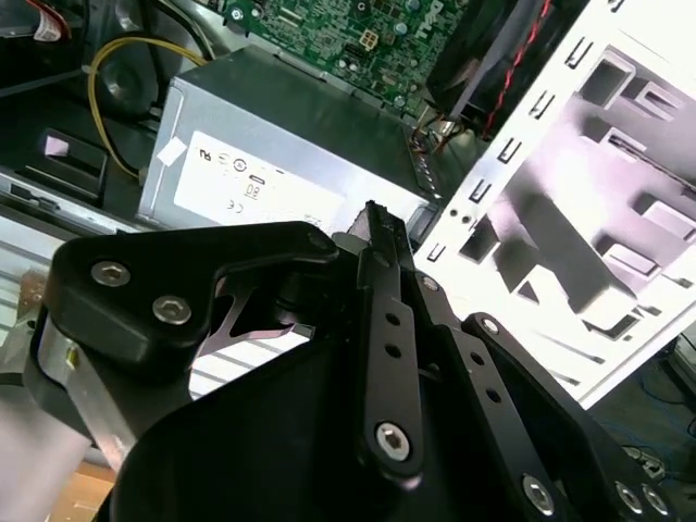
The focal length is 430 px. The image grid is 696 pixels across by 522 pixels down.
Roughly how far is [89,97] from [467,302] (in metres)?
0.37

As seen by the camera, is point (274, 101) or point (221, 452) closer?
point (221, 452)

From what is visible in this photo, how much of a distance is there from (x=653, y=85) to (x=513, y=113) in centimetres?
20.1

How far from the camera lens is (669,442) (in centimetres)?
179.2

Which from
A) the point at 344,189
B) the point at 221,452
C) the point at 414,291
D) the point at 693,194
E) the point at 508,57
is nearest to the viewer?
the point at 221,452

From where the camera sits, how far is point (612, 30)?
0.16 metres

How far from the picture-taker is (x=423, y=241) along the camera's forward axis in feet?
0.71

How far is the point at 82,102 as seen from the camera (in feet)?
1.10

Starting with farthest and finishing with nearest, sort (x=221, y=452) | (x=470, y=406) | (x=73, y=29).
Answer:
1. (x=73, y=29)
2. (x=470, y=406)
3. (x=221, y=452)

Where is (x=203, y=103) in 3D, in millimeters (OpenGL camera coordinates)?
(-66, 71, -197)

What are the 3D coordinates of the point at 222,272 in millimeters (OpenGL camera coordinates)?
(-26, -3, -91)

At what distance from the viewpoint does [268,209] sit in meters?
0.22

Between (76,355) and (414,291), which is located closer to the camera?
(76,355)

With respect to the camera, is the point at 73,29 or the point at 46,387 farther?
the point at 73,29

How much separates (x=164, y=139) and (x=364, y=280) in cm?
14.8

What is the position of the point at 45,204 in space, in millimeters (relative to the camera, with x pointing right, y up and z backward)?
(-153, 27, -216)

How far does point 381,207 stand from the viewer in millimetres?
165

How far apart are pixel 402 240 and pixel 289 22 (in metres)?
0.23

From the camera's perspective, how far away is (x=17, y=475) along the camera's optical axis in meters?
0.38

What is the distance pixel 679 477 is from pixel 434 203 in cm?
246.5

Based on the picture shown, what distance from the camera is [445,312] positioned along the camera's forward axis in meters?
0.12

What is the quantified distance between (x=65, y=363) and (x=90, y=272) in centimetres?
1.8

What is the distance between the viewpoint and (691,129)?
1.108 ft
